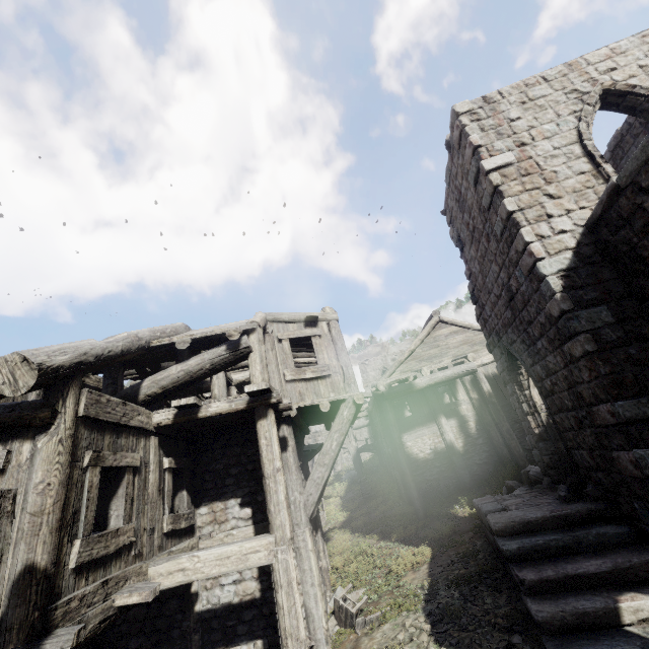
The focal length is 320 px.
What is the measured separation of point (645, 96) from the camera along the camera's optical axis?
7215 millimetres

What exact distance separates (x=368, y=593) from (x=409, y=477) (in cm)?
540

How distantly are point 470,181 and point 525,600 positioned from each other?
9202 millimetres

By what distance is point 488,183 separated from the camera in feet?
25.2

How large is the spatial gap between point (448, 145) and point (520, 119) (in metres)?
2.04

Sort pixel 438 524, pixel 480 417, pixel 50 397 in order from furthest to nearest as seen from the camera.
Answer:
1. pixel 480 417
2. pixel 438 524
3. pixel 50 397

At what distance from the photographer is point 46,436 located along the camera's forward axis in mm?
4406

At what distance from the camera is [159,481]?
6672 mm

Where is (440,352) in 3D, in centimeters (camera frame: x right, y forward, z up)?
(641, 1791, -154)

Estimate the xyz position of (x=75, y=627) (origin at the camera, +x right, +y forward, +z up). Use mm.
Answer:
(-2893, 3771, -3518)

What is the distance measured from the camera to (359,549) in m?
11.9

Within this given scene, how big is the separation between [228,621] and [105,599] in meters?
3.72

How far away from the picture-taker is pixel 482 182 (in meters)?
8.17

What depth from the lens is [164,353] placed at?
9797 mm

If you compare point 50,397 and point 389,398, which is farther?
point 389,398

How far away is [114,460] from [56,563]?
153cm

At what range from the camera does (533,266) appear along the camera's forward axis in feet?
22.4

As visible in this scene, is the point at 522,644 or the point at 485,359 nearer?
the point at 522,644

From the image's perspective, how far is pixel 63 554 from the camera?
4207 mm

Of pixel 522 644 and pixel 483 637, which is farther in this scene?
pixel 483 637

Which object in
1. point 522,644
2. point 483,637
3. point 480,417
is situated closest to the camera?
point 522,644

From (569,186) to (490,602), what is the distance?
892cm

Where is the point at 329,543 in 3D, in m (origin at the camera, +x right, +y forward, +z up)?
(0.20, 14.55, -9.80)
